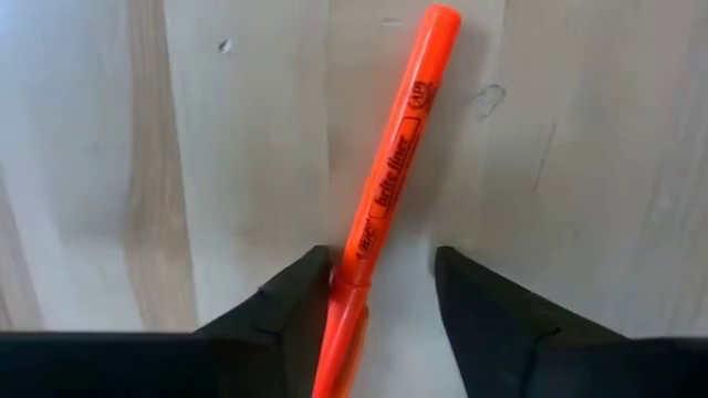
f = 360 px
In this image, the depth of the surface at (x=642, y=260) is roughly 10.4 centimeters.
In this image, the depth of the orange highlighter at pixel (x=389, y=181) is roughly 9.0 centimeters.
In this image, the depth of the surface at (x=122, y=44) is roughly 9.4 centimeters.
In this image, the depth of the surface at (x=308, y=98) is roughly 9.6 centimeters.
